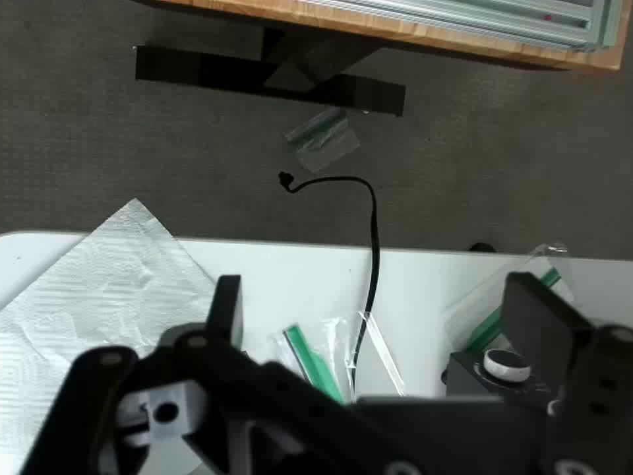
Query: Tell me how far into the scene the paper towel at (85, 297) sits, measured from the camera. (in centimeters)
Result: around 42.4 centimeters
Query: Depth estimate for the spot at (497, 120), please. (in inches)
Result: around 56.1 inches
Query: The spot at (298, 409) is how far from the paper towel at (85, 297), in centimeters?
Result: around 39.6 centimeters
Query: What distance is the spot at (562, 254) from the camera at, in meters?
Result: around 0.567 meters
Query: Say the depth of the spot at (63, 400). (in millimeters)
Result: around 93 millimeters
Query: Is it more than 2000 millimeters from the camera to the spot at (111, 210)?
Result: no
